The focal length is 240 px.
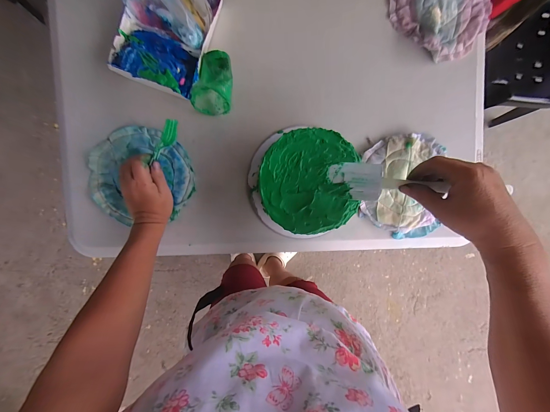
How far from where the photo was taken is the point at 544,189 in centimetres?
119.3

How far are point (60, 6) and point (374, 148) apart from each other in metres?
0.577

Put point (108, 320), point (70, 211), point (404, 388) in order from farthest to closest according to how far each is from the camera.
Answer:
point (404, 388), point (70, 211), point (108, 320)

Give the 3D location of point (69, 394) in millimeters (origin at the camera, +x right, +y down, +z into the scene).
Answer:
(-186, 171, 216)

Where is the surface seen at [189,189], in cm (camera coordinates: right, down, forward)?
(-14.8, -2.9, 41.4)

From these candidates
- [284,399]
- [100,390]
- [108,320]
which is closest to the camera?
[284,399]

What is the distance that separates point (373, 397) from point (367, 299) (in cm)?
111.1

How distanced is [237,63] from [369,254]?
1045 mm

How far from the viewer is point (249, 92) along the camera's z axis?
41.1 cm

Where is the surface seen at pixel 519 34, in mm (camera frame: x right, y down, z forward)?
(769, -538, 751)

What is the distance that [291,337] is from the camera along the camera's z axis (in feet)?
0.806

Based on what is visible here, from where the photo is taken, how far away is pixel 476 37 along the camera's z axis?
41.0cm

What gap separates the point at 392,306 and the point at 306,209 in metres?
1.117

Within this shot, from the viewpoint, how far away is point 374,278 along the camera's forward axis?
118.0 centimetres

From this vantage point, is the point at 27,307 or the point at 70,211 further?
the point at 27,307

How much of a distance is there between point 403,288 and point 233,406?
124.3 cm

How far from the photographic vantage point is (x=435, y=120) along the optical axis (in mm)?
424

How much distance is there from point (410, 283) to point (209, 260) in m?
0.996

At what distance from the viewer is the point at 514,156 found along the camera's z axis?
3.719 feet

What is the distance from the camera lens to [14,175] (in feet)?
3.625

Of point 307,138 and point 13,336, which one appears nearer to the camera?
point 307,138

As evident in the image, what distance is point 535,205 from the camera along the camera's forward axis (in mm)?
1214

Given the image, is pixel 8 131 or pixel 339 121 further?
pixel 8 131
